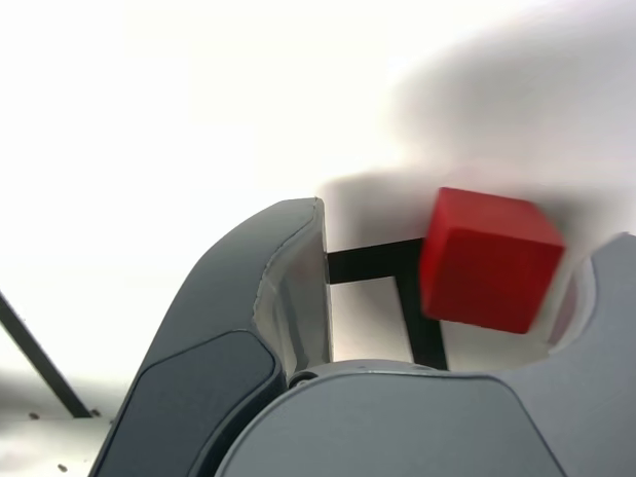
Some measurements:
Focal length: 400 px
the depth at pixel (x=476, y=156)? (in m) Approx. 0.163 m
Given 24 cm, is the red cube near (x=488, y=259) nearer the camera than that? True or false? True
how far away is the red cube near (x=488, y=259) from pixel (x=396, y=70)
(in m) Approx. 0.079 m
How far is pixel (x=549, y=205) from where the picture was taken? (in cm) Approx. 16.6 cm
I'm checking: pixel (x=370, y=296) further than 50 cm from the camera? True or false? False
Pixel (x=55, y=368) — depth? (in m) Approx. 0.286 m
